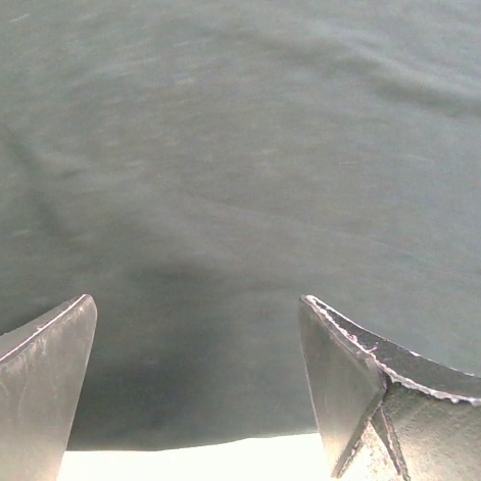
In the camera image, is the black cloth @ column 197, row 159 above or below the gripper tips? above
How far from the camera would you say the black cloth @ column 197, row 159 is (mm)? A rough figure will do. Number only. 206
